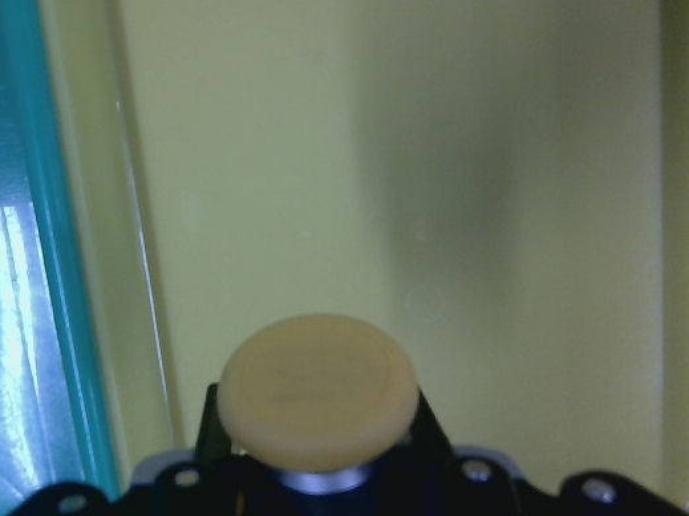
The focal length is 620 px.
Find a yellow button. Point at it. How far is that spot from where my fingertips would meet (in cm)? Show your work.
Where the fingertips would meet: at (312, 419), depth ≈ 16.0 cm
Yellow button: at (319, 390), depth ≈ 12.1 cm
Forward = object depth - fingertip depth = 12.1 - 16.0 = -3.9 cm
Right of the fingertips ≈ -0.2 cm
Down from the fingertips ≈ -2.0 cm
Distance = √(forward² + right² + down²) = √((-3.9)² + (-0.2)² + (-2.0)²) = 4.4 cm
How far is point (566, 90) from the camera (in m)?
0.235
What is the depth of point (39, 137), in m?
0.200
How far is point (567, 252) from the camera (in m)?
0.245
